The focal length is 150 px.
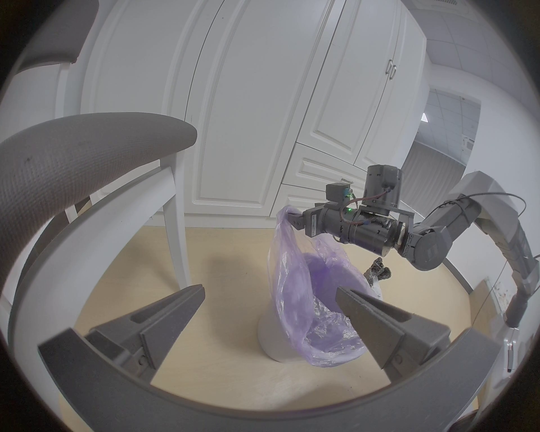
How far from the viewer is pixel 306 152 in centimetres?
56.9

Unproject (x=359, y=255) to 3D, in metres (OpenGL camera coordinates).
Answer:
(0.561, -0.243, -0.804)

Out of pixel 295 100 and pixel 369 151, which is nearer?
pixel 295 100

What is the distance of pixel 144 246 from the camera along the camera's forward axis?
17.47 inches

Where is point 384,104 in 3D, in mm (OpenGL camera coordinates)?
(610, 599, -522)

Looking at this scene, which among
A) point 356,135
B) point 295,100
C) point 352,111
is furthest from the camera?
point 356,135

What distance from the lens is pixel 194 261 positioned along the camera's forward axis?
1.580 ft

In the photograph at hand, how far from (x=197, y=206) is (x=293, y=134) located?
47.3cm

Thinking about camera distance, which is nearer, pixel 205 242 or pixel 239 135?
pixel 239 135

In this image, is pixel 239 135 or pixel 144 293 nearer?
pixel 144 293

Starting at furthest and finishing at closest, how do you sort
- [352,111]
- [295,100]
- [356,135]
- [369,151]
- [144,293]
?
1. [369,151]
2. [356,135]
3. [352,111]
4. [295,100]
5. [144,293]

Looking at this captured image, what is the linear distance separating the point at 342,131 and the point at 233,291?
78.2 cm

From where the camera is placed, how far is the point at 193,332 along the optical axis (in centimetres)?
29.1

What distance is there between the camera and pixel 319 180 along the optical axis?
0.685 meters

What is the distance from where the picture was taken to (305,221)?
0.262m

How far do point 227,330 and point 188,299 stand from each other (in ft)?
1.218

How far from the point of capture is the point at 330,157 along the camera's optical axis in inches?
24.44

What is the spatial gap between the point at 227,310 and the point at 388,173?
0.493 m

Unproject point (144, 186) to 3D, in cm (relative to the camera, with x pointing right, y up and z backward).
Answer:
(-11.9, 2.9, -11.1)

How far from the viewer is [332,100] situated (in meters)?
0.461

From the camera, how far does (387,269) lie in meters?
0.498

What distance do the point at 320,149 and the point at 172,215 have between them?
607mm

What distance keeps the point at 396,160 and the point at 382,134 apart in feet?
1.116
